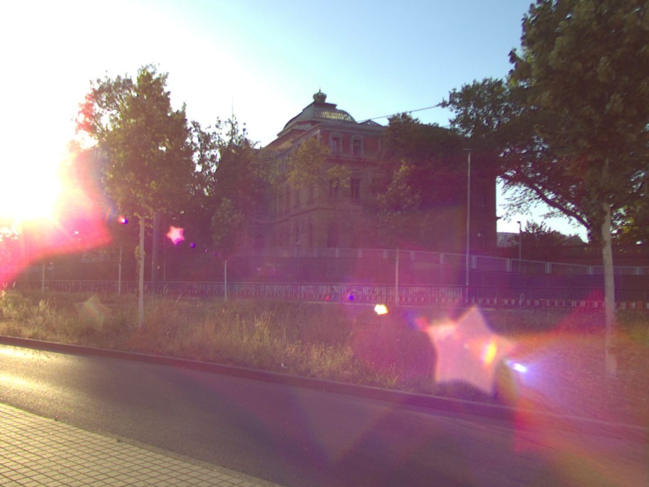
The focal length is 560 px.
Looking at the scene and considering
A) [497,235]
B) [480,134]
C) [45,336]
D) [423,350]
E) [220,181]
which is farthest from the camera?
[497,235]

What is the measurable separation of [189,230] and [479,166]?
1132 inches

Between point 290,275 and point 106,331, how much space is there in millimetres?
34729

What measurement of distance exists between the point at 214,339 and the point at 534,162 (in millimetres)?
49860

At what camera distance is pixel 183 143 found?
13.3 metres

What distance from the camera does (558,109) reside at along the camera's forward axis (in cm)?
770

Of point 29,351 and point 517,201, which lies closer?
point 29,351

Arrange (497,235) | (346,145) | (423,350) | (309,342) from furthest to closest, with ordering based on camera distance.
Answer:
(497,235) → (346,145) → (309,342) → (423,350)

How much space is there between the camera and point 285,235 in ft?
258

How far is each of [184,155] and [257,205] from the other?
36.6 metres

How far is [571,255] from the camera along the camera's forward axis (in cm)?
5252

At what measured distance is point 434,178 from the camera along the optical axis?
49.6 meters

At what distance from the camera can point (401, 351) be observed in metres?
9.78

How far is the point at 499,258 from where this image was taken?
2057 inches

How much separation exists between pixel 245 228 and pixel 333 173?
26346 mm

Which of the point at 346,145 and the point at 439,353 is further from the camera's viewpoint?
the point at 346,145

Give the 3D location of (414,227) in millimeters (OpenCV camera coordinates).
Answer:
(3800, -677, 25107)

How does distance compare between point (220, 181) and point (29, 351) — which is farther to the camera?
point (220, 181)

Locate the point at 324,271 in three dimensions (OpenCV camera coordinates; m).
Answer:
(-0.14, 2.19, 45.37)

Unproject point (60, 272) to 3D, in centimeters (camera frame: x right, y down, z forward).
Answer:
(-3386, 360, 6732)

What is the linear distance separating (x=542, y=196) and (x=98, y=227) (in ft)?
156

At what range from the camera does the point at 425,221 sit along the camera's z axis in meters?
25.3

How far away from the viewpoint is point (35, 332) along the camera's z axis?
13758 millimetres
